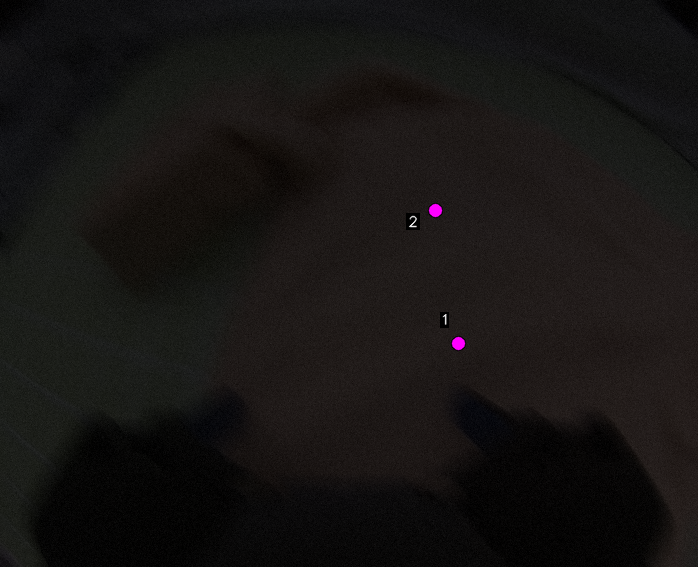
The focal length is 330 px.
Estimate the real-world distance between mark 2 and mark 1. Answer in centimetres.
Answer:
7.8 cm
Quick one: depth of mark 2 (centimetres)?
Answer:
17.6 cm
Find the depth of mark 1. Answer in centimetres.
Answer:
15.1 cm
